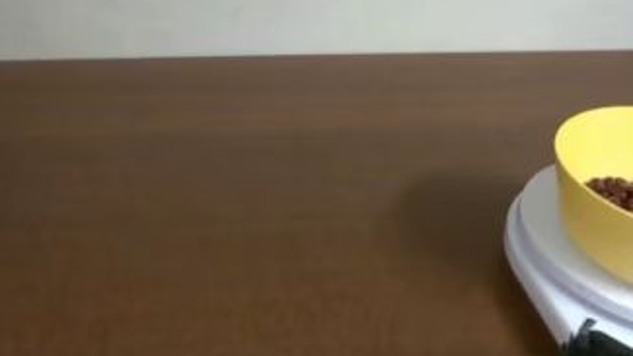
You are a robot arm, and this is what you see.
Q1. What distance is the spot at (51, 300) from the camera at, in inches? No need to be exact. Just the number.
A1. 13

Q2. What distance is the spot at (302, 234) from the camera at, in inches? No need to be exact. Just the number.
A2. 16

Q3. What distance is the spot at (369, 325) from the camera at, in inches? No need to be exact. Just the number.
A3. 13

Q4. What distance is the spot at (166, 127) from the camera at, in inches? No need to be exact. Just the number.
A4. 19

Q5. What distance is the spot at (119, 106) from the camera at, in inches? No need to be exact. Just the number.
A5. 20

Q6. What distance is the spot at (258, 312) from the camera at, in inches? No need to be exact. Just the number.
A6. 13

